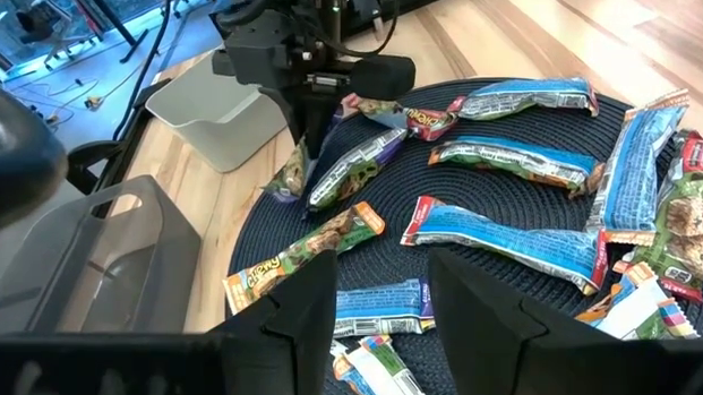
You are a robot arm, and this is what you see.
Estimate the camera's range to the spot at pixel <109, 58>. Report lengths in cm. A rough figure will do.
384 cm.
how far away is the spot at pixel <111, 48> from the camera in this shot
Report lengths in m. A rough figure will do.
4.05 m.
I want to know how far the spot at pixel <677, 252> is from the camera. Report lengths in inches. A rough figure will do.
8 in.
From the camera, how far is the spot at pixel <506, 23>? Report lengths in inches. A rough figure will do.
18 in.
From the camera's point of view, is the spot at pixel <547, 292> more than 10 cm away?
Yes.
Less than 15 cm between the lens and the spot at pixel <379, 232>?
No.
